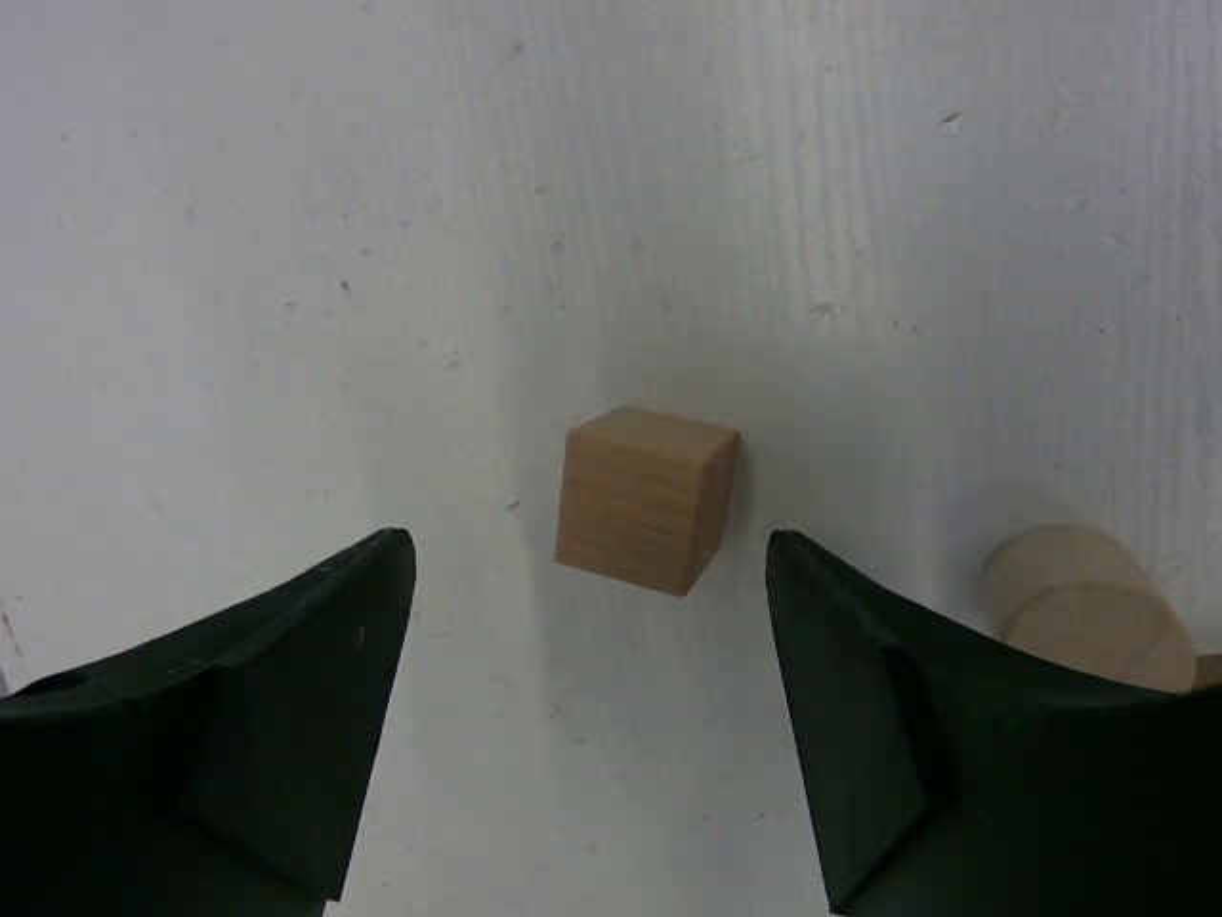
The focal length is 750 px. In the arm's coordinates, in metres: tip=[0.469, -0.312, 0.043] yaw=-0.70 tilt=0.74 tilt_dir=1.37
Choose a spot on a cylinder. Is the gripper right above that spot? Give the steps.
Cylinder: at (1089, 608)
Spot straight below the gripper: (605, 569)
Error right in the image ≈ 0.090 m
Error up in the image ≈ 0.004 m
Image right, in the arm's axes = (cos(yaw), sin(yaw)) = (cos(-0.70), sin(-0.70)) = (0.765, -0.644)
Image up, in the arm's axes = (-sin(yaw), cos(yaw)) = (0.644, 0.765)
Move = error right * image right + error up * image up = 0.090 * (0.765, -0.644) + 0.004 * (0.644, 0.765) = (0.071, -0.055) m
Target = tip + move = (0.469, -0.312) + (0.071, -0.055) = (0.540, -0.367) m
Distance to move = sqrt(0.071^2 + (-0.055)^2) = 0.090 m
Lined up (within 0.02 m)? 0.090 >= 0.02, so no
